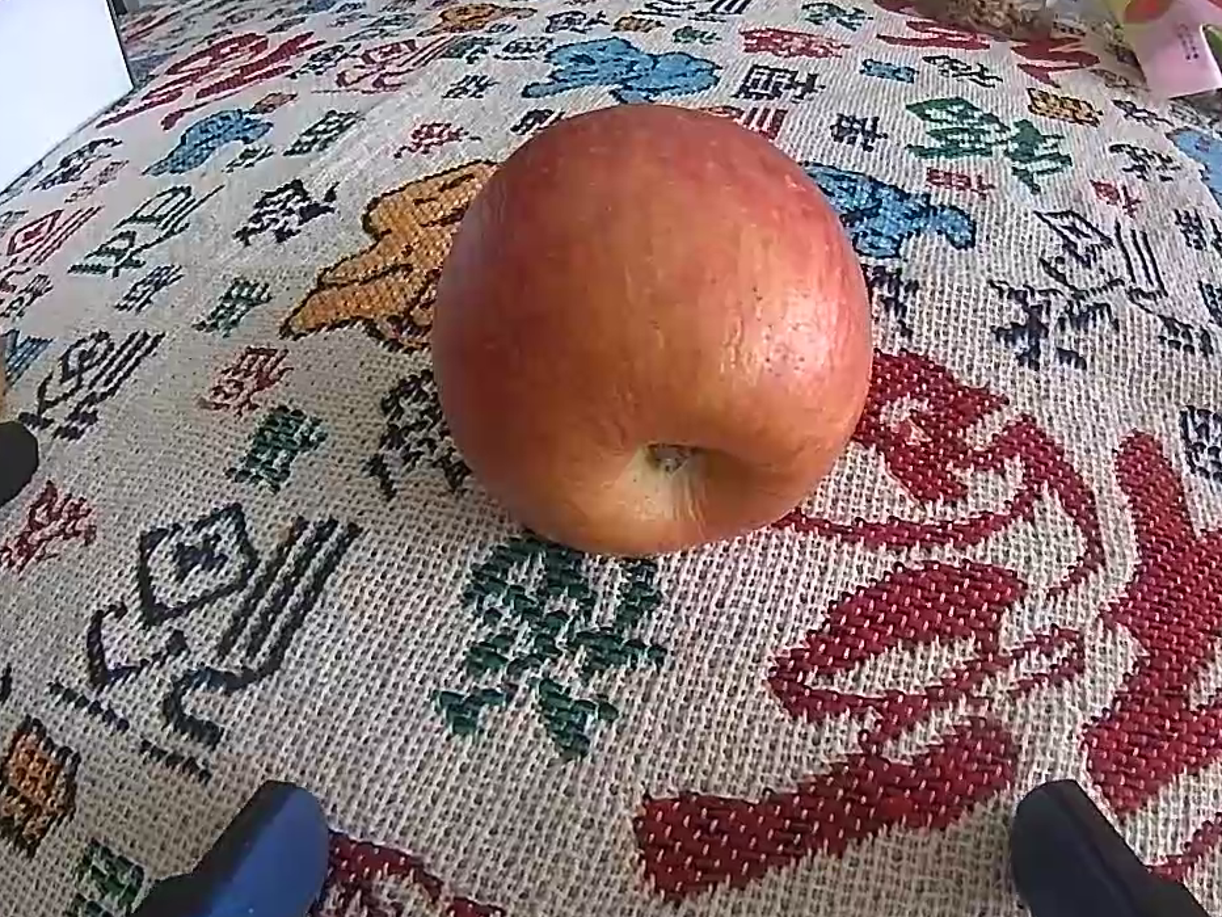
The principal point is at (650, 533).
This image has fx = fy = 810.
Q: Where is the red apple located with respect to the camera? Answer as x, y, z in centimetres, with axes x right, y down, z forward.
A: (-0.1, -2.7, 9.2)
